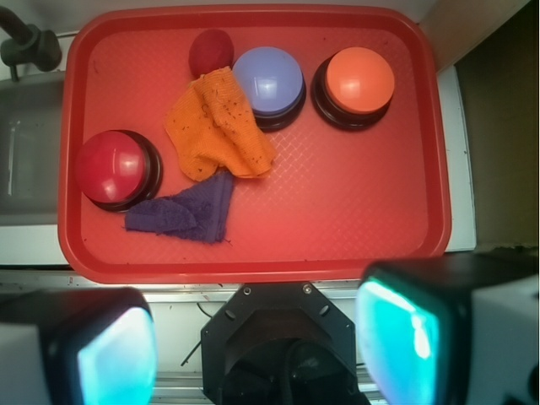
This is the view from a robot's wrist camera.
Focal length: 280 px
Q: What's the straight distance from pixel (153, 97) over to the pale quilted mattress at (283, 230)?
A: This photo doesn't show any pale quilted mattress.
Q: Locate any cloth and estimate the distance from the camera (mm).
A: (218, 124), 257 mm
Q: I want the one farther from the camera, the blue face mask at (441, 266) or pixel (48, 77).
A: I can't see the blue face mask here.
